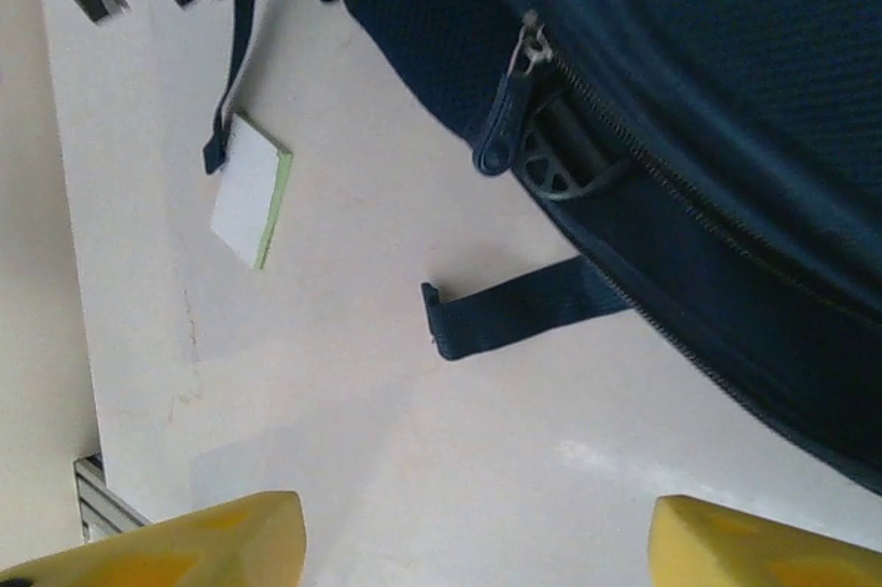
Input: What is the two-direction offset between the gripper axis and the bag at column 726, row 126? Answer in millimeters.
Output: Right: 49 mm and up: 54 mm
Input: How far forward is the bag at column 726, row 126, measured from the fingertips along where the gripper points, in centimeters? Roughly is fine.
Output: 5 cm
